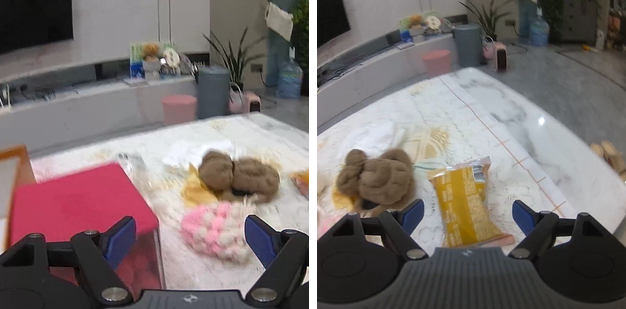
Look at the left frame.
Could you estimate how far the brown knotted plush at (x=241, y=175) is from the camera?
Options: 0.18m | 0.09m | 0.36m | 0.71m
0.36m

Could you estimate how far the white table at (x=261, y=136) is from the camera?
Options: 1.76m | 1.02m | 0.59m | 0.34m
0.59m

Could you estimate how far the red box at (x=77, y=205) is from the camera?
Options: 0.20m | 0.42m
0.20m

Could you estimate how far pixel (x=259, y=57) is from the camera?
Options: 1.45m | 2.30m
2.30m

